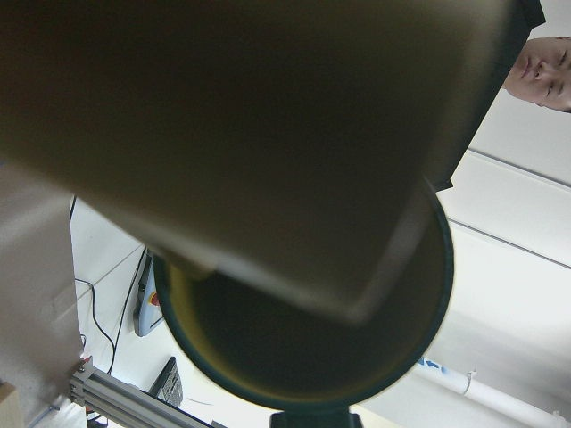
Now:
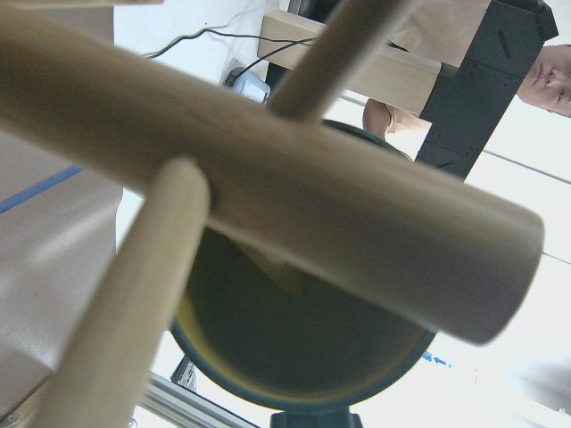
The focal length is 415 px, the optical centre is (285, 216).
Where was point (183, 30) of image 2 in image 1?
hidden
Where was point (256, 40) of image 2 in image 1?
hidden
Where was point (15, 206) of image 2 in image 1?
out of view
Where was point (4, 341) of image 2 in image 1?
out of view
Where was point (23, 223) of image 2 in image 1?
out of view
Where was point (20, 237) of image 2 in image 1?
out of view
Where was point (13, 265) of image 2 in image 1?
out of view
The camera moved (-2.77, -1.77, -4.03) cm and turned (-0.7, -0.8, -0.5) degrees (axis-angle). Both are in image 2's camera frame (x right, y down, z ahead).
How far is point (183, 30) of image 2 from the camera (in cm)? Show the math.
Match in image 1: hidden, so can't triangulate
Estimated depth: about 65.5 cm
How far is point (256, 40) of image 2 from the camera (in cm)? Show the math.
Match in image 1: hidden, so can't triangulate
Estimated depth: about 94.1 cm
